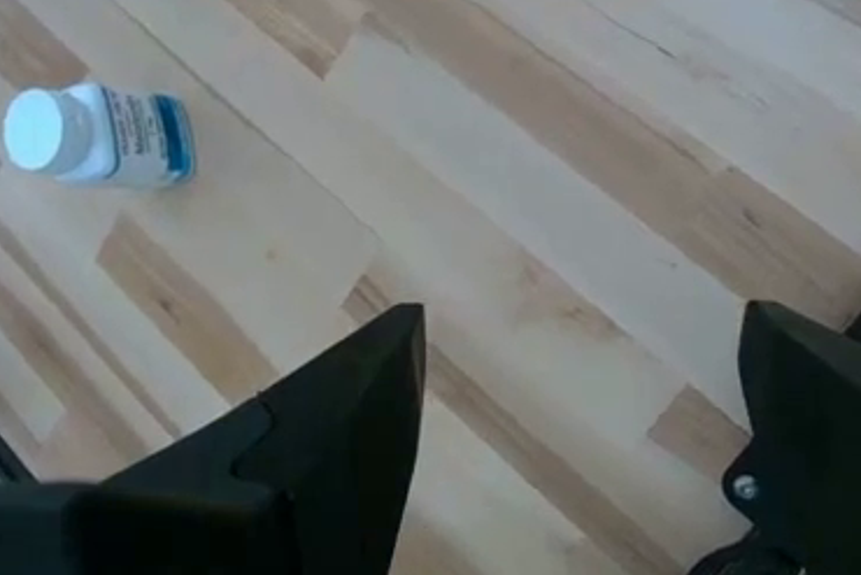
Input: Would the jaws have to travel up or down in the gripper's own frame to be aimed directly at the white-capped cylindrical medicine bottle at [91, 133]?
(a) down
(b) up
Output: (a) down
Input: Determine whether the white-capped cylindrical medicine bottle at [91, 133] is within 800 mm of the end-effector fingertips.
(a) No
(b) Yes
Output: (b) Yes
